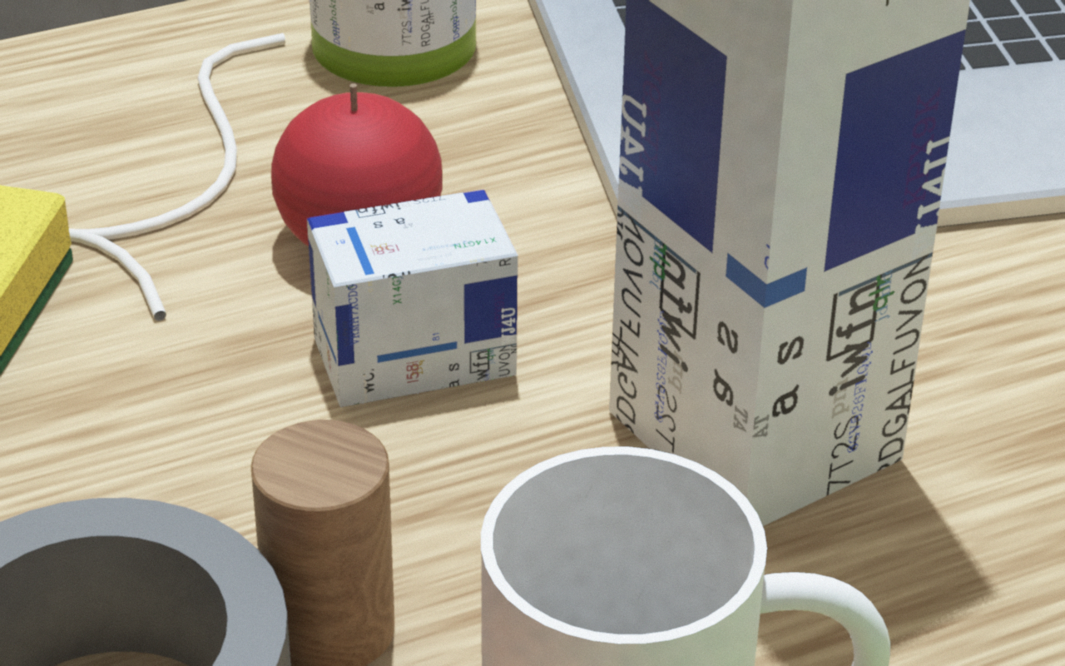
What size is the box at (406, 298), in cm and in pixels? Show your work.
True span ≈ 7.4 cm
Edge pixels: (312, 314), (517, 281)
Apparent span = √((517 - 312)² + (314 - 281)²) = 208 px
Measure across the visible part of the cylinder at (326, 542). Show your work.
True span ≈ 3.9 cm
Edge pixels: (257, 545), (391, 540)
Apparent span = √((391 - 257)² + (545 - 540)²) = 134 px
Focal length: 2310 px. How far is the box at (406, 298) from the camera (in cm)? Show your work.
Depth = focal length · true span / apparent span = 2310 · 7.4 / 208 = 82.2 cm
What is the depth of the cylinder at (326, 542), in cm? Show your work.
Depth = focal length · true span / apparent span = 2310 · 3.9 / 134 = 67.2 cm
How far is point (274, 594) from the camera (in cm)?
65.3
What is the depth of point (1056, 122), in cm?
91.8
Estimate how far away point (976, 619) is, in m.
0.716
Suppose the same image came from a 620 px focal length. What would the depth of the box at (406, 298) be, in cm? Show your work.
Depth = focal length · true span / apparent span = 620 · 7.4 / 208 = 22.1 cm
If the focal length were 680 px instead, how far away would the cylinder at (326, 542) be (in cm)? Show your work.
Depth = focal length · true span / apparent span = 680 · 3.9 / 134 = 19.8 cm
